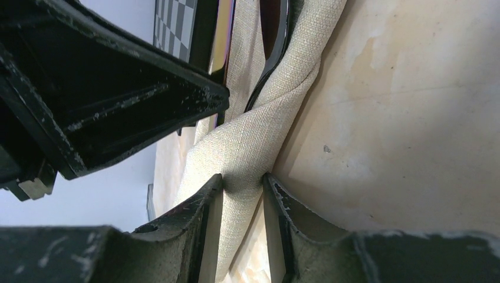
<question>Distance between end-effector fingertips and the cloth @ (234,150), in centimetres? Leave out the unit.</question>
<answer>2.1</answer>
